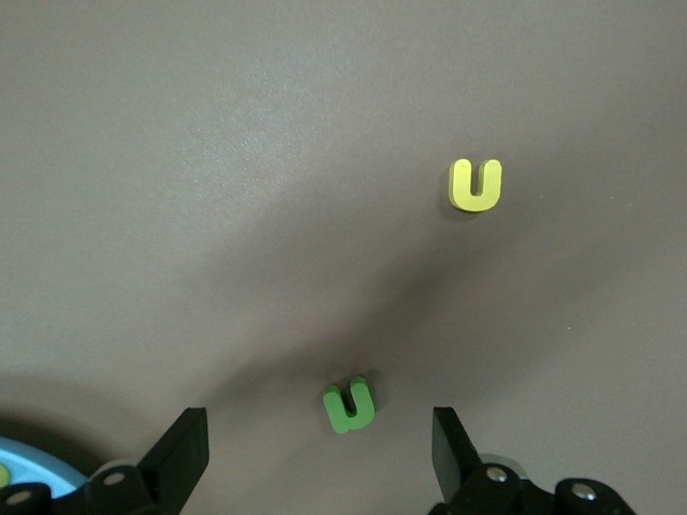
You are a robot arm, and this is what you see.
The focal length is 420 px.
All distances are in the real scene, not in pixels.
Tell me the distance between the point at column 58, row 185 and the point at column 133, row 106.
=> 0.050 meters
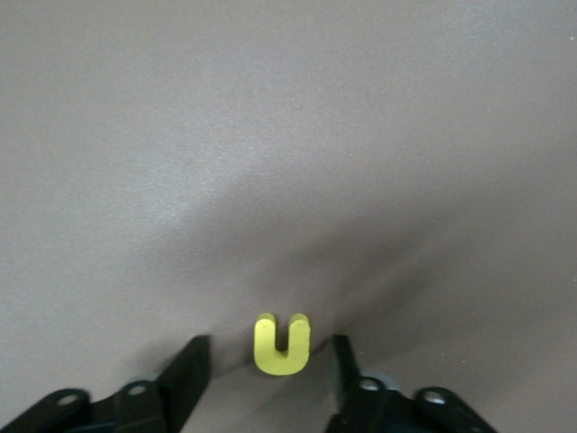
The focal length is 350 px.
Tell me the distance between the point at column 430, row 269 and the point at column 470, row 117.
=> 0.069 meters
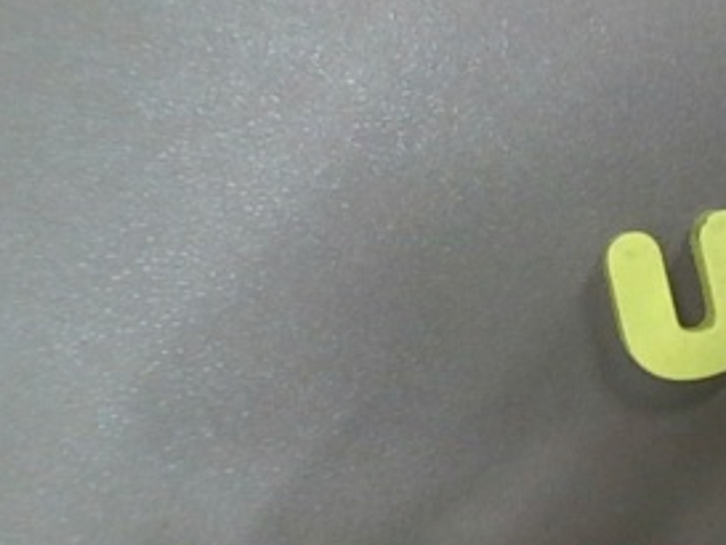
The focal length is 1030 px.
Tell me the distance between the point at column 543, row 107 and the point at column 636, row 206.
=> 0.021 meters
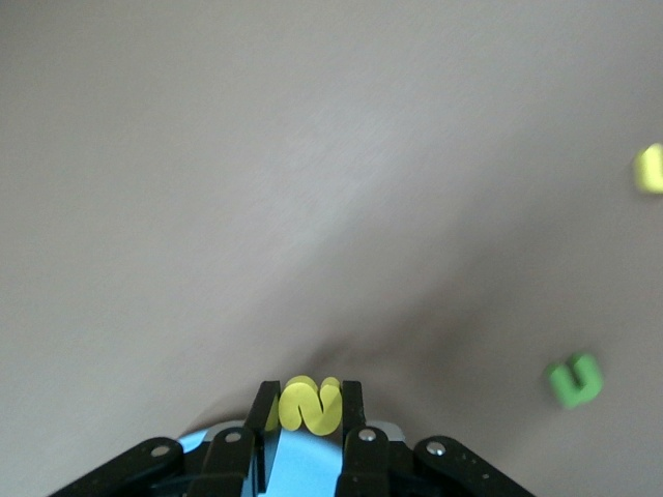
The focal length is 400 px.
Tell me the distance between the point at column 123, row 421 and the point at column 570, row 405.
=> 0.269 meters
